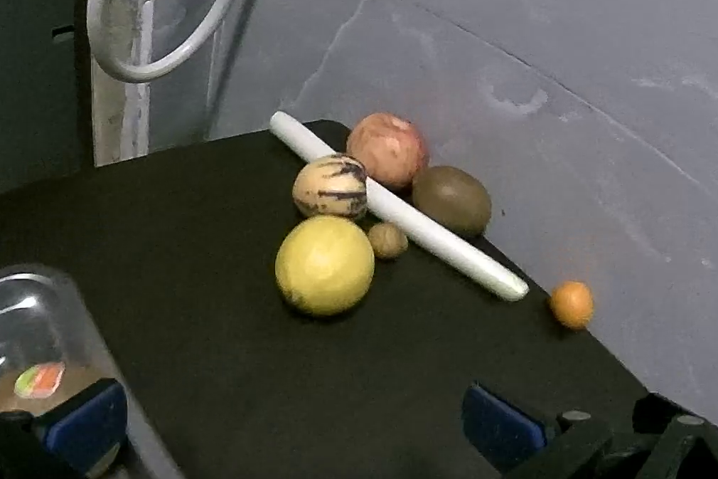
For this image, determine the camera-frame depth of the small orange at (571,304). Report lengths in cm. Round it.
33 cm
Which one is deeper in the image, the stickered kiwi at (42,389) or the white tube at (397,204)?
the white tube
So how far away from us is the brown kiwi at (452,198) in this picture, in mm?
376 mm
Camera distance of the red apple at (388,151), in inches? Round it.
16 in
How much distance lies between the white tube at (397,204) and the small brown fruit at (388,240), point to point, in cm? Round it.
4 cm
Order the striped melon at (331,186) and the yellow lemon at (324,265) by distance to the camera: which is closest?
the yellow lemon
